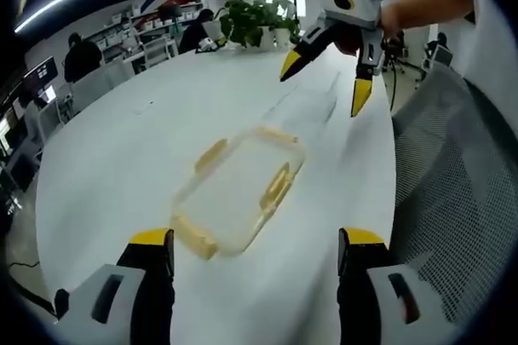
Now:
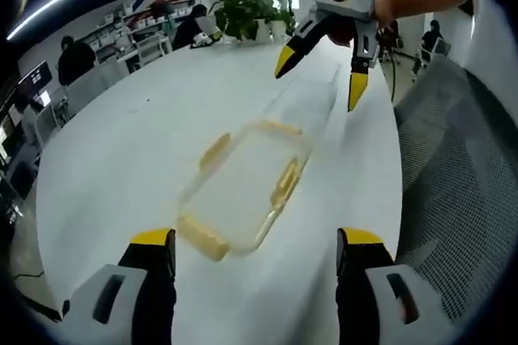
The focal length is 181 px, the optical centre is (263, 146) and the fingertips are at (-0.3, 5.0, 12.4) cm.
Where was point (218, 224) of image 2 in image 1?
[210, 225]
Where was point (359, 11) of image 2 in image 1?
[366, 20]
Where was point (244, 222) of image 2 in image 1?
[234, 224]
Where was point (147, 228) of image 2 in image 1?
[145, 228]
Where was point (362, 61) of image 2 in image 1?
[367, 68]
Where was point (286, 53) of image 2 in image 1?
[292, 57]
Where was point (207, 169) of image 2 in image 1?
[202, 171]
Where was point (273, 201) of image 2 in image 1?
[263, 205]
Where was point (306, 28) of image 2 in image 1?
[313, 34]
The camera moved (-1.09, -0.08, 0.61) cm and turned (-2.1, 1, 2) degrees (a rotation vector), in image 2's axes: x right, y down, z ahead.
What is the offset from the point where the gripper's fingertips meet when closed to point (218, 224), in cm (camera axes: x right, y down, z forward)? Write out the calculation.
In image 1: (210, 225)
Lens distortion: small
Without the rotation = (210, 225) rotated by (2.1, -1, -2) degrees = (210, 219)
Parallax in x = 210 − 218 = -8 px, too small to triangulate
Depth by eye ≈ 17.4 cm
Right of the camera ≈ -4.7 cm
Down from the camera ≈ 8.2 cm
From the fingertips = (right, down, depth) − fingertips = (-4.7, 8.2, 17.4) − (-0.3, 5.0, 12.4) = (-4.4, 3.2, 5.0) cm
If I closed now, would that point be between the fingertips? no
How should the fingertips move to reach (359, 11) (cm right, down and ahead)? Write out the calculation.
In image 1: (366, 20)
Lens distortion: too large to triangulate
Depth by eye ≈ 14.9 cm
Right of the camera ≈ 11.7 cm
Down from the camera ≈ -16.4 cm
From the fingertips = (right, down, depth) − fingertips = (11.7, -16.4, 14.9) − (-0.3, 5.0, 12.4) = (12.0, -21.4, 2.5) cm
If I closed now, would that point be between the fingertips? no
